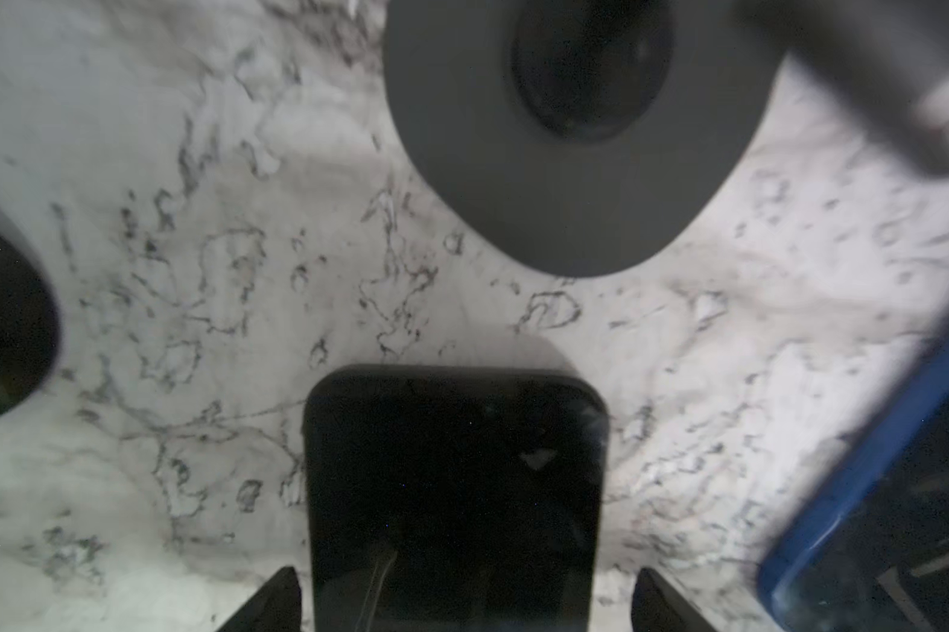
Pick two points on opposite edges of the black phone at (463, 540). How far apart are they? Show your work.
Physical span ≈ 7.0 cm
Edge pixels: (311, 540), (596, 540)
Span in pixels = 596 - 311 = 285 px
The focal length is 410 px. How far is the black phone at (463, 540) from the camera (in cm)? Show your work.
Depth = focal length × physical span / span in pixels = 410 × 7.0 / 285 = 10.1 cm
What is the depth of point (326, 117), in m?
0.084
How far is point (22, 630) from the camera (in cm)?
10.5
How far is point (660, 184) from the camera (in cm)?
8.8
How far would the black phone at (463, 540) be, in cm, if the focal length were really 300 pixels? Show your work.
Depth = focal length × physical span / span in pixels = 300 × 7.0 / 285 = 7.4 cm
